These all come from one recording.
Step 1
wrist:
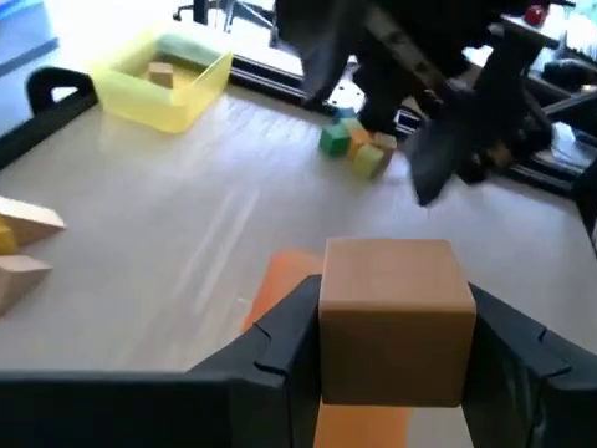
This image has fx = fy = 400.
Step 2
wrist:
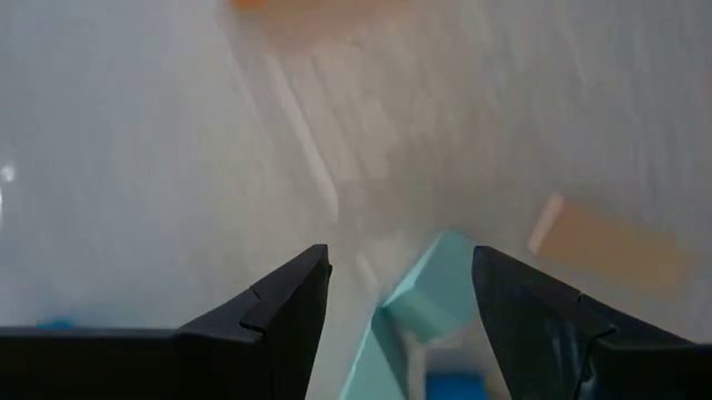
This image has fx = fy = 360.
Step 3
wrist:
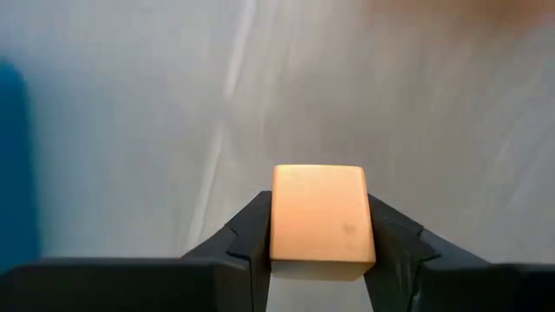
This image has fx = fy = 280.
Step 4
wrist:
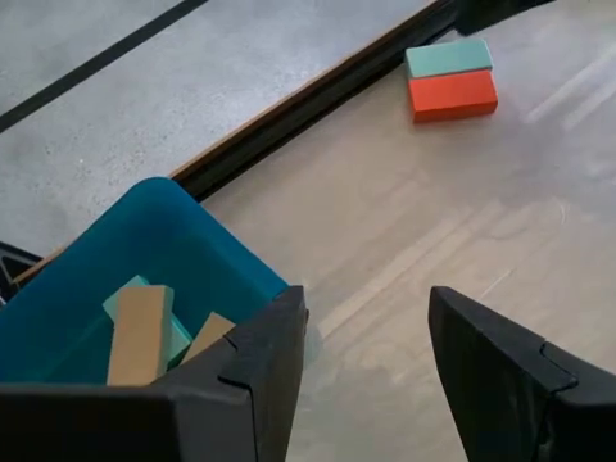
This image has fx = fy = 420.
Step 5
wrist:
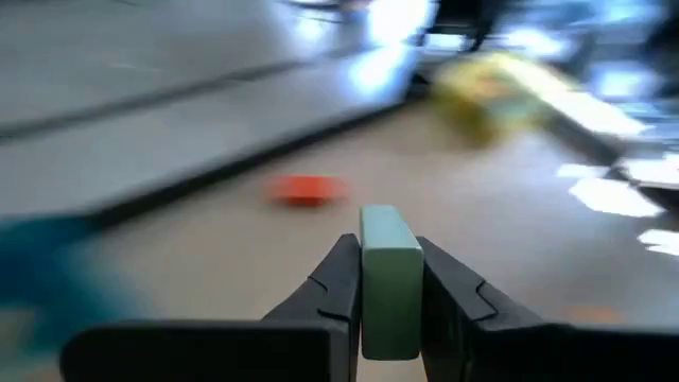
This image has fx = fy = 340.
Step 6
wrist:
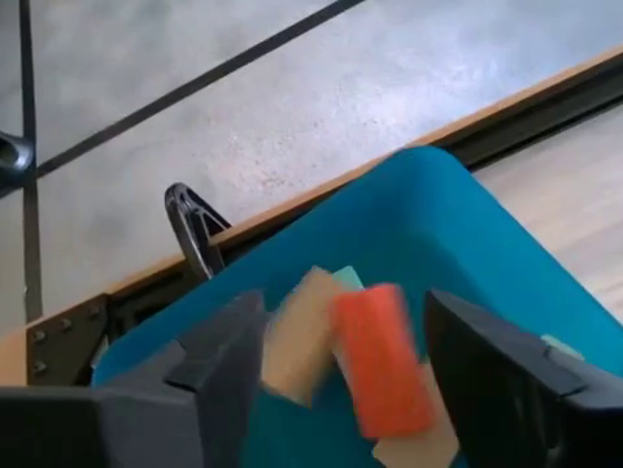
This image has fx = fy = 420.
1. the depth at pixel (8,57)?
approx. 80.4 inches
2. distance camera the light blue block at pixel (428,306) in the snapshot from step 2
approx. 7.2 inches
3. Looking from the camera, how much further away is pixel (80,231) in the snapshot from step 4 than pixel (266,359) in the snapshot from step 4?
approx. 46.5 inches
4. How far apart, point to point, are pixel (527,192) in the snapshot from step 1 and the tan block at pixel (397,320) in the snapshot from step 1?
approx. 25.0 inches
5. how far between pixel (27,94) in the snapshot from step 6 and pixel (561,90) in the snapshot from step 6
approx. 88.5 inches
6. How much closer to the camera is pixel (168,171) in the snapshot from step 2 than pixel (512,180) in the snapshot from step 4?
2.9 inches
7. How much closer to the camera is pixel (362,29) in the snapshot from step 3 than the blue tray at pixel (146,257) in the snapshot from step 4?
4.3 inches
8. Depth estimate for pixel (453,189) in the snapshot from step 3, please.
approx. 7.2 inches
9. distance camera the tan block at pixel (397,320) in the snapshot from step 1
approx. 3.0 inches
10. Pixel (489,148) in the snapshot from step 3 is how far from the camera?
approx. 6.9 inches
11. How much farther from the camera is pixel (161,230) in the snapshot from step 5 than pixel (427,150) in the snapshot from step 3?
5.0 inches
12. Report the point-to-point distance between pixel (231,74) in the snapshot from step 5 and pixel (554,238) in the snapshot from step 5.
approx. 71.7 inches
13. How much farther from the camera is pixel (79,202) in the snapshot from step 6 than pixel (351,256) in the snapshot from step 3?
55.6 inches
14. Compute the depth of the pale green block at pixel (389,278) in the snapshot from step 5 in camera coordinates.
approx. 3.2 inches
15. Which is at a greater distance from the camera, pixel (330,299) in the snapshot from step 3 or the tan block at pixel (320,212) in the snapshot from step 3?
pixel (330,299) in the snapshot from step 3
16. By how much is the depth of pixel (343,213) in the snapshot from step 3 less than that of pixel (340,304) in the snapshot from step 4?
7.4 inches
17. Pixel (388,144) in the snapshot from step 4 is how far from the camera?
approx. 12.1 inches
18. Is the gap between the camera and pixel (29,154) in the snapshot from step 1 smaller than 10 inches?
no
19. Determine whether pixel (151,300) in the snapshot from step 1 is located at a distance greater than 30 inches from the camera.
no
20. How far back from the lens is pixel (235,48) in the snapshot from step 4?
approx. 57.3 inches
